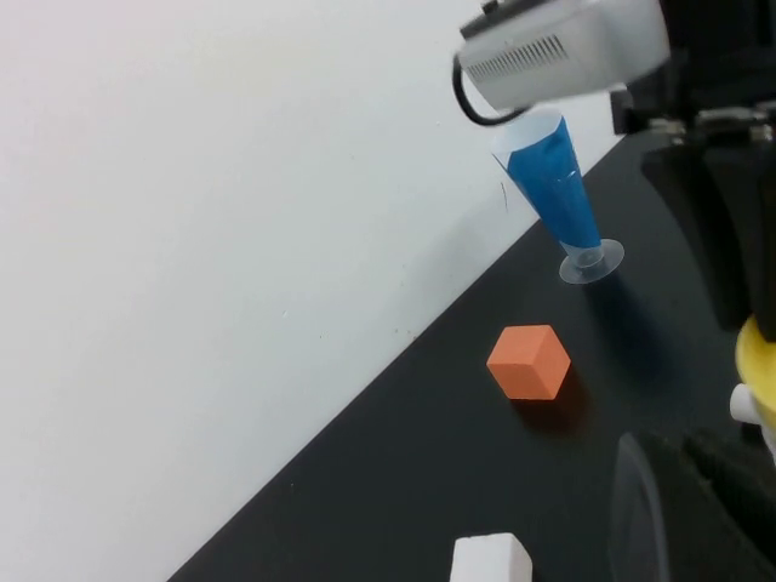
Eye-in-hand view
Prompt: Set the gripper width for the orange cube: how wide is it in metres?
Response: 0.062 m.

Prompt: What's the camera depth reading for the orange cube in metres?
Response: 0.499 m.

